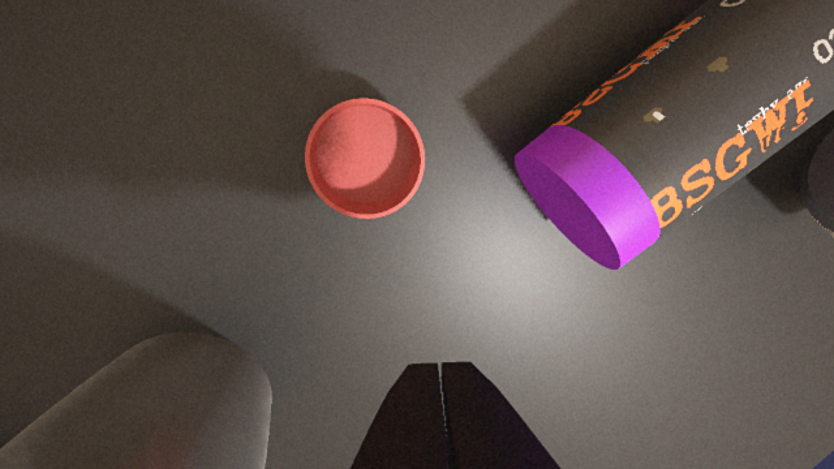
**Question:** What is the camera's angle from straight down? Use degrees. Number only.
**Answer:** 21

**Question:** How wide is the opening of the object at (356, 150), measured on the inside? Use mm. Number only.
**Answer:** 38

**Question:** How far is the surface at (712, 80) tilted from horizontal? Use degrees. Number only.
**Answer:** 39

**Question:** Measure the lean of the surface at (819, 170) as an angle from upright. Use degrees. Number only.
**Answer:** 0

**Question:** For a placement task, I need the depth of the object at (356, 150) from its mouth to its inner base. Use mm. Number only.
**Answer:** 14

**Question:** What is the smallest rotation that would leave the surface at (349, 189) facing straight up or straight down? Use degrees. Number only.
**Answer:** 0

